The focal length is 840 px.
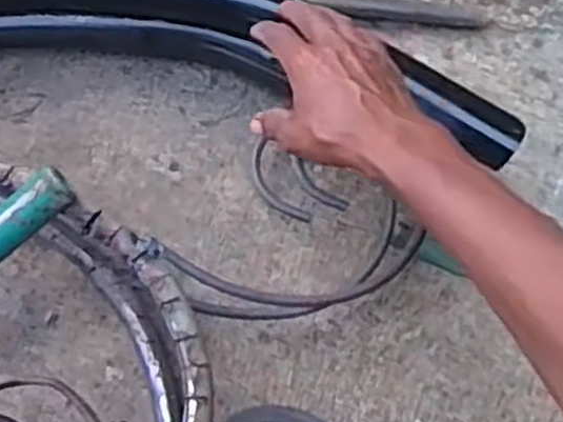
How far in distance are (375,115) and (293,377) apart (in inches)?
9.72

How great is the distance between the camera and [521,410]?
70.0cm

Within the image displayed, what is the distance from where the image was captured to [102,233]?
612 millimetres

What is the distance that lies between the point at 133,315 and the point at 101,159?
0.139 metres

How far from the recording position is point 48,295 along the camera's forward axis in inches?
26.11

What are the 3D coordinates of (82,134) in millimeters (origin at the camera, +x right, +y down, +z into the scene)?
(-170, -65, 701)

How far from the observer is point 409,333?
0.704m

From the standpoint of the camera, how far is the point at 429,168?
19.63 inches

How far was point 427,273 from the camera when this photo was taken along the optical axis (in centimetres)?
72.0

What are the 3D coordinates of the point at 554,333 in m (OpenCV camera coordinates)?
(0.127, 0.056, 0.435)

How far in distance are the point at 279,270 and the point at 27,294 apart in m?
0.204

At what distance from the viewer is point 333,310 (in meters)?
0.698

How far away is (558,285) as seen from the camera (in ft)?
1.451

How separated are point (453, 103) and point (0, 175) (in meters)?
0.350

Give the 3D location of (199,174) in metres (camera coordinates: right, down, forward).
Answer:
(-0.070, -0.031, 0.710)

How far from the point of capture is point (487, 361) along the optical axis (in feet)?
2.318
